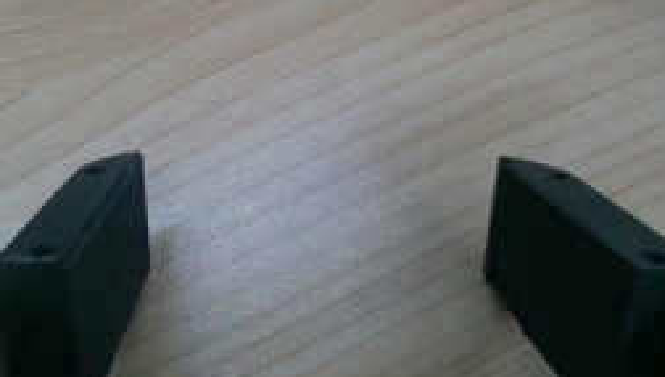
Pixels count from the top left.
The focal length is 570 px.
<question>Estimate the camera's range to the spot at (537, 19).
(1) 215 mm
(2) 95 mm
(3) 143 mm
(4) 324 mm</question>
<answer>3</answer>
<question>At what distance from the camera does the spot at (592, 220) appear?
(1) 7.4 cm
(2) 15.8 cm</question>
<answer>1</answer>
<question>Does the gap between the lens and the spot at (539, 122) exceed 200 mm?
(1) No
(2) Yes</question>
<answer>1</answer>
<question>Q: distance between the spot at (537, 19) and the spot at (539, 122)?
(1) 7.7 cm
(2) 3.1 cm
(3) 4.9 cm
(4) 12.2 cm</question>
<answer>2</answer>
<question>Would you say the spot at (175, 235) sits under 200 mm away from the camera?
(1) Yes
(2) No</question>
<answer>1</answer>
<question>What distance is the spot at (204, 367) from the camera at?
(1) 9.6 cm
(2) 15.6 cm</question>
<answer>1</answer>
